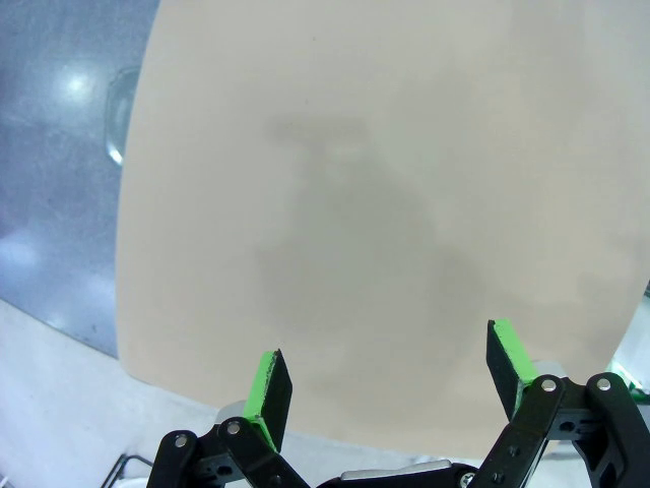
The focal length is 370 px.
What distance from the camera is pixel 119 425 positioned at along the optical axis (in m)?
1.674

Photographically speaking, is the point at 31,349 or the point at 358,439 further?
the point at 31,349

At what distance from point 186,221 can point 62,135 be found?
54.88 inches

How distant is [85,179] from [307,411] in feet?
4.543

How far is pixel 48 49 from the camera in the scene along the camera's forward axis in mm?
1105

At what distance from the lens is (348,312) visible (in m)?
0.356

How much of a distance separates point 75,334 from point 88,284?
34.6 cm

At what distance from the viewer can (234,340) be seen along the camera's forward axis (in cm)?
37.5

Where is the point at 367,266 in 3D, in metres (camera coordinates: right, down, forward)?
(0.038, 0.016, 0.340)

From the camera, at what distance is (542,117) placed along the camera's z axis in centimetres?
28.5

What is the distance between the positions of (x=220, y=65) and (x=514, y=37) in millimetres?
269

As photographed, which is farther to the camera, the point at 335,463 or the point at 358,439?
the point at 335,463

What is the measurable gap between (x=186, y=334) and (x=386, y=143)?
0.285m

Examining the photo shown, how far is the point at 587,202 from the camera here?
305 mm

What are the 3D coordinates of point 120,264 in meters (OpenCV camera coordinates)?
(-0.224, 0.016, 0.359)

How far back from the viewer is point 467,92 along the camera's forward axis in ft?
0.938

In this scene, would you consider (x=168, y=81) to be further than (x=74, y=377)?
No

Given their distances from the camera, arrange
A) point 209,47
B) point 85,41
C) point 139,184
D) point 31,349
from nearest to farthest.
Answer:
point 209,47, point 139,184, point 85,41, point 31,349

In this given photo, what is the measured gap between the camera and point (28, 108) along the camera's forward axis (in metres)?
1.192

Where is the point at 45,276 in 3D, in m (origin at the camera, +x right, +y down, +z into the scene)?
(-1.380, 0.128, 1.438)

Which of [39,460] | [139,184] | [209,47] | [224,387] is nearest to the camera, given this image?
[209,47]

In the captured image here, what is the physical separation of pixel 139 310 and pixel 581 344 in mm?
513

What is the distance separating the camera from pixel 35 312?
1516 mm
